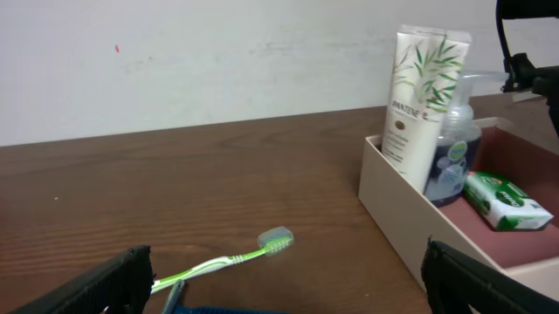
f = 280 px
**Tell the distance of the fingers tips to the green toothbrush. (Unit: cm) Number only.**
23.0

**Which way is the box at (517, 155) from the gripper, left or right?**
right

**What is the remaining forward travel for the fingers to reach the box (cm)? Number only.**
23.5

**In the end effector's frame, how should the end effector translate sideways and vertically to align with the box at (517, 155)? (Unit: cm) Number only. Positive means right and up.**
28.5, -7.5

